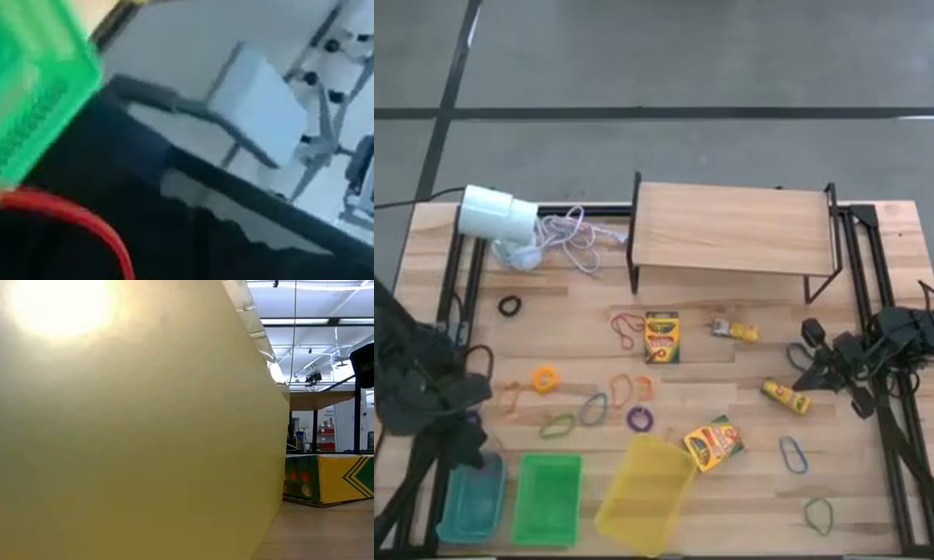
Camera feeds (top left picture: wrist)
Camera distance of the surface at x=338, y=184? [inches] 109.8 in
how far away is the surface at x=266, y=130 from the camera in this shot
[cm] 77.3 cm
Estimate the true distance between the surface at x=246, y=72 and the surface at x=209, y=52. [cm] 149.3 cm
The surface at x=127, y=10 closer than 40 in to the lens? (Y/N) Y
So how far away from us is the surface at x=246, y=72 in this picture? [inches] 27.5 in
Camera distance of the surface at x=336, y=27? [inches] 118.2 in
